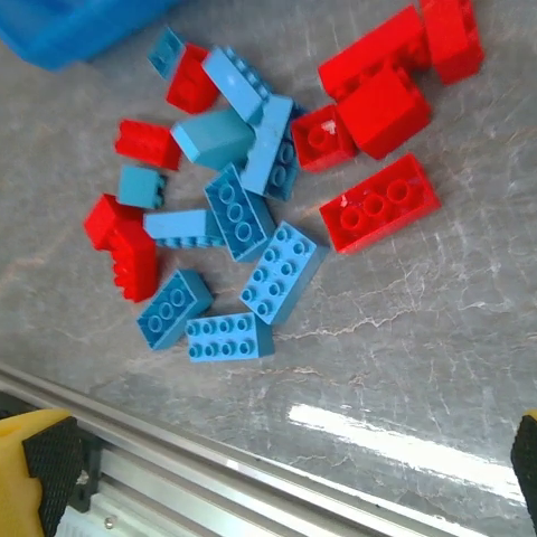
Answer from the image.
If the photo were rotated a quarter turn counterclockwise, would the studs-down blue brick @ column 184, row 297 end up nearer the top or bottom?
Bottom.
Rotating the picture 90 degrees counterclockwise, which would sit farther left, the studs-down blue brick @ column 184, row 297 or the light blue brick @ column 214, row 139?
The light blue brick.
